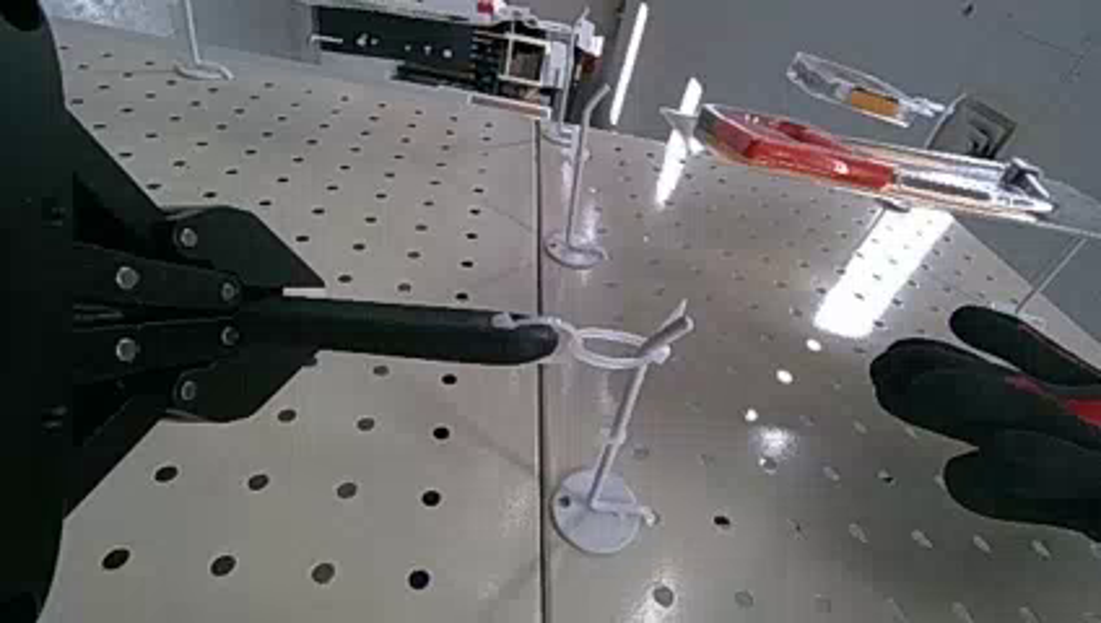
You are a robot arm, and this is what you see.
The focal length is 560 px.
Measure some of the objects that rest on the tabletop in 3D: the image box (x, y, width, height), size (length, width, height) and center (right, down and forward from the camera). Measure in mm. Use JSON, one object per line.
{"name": "white plastic stand", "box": [553, 301, 140, 255], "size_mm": [40, 31, 87], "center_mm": [22, 43, 177]}

